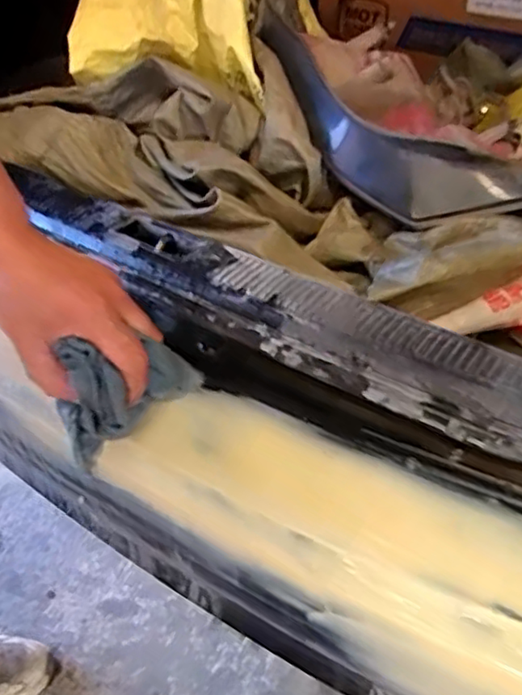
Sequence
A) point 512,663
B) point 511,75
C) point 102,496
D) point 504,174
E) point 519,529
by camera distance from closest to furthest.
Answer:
point 512,663, point 519,529, point 102,496, point 504,174, point 511,75

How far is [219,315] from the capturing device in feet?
1.604

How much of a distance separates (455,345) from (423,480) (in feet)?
0.318

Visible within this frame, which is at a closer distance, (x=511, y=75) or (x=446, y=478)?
(x=446, y=478)

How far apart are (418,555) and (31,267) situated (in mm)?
307

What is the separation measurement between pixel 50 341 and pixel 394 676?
1.054 ft

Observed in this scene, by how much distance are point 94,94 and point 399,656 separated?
0.719m

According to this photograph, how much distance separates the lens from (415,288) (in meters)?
0.586

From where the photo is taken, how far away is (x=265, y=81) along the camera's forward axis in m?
0.772

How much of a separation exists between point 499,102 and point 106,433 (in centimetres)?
67.0

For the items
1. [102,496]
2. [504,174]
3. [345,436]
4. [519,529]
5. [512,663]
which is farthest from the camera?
[504,174]

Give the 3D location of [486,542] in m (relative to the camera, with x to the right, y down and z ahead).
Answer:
(0.136, 0.119, 0.378)

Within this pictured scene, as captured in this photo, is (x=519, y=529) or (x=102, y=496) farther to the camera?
(x=102, y=496)

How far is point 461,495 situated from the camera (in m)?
0.400

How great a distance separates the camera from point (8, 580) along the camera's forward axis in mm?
1108

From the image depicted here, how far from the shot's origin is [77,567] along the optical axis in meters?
1.113

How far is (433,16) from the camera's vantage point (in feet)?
3.310

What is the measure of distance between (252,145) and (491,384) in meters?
0.498

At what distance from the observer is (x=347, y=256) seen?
0.716 m

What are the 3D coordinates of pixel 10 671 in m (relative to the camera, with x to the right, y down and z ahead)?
(-0.377, 0.489, 0.920)

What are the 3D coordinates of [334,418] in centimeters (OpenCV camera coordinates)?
(5.2, 5.2, 45.0)

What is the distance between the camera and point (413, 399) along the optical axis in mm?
415

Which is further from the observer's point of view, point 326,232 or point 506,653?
point 326,232
